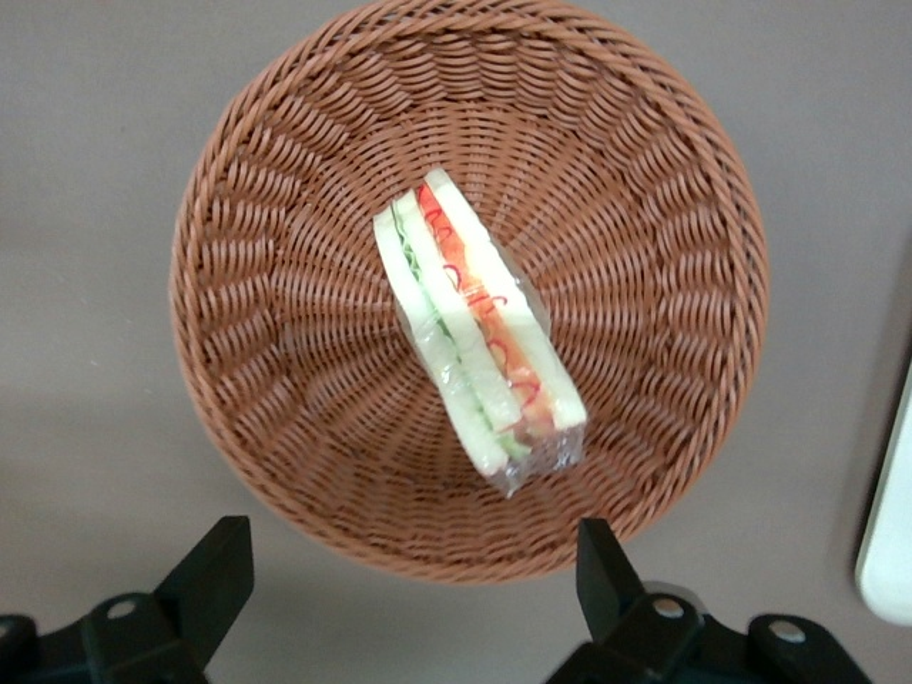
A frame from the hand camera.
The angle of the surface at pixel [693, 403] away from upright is 31 deg.
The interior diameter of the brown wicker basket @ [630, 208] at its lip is 27.5 cm.
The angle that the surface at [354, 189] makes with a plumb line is 83 deg.
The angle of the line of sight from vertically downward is 12 deg.
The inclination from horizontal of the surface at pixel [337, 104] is 64 deg.
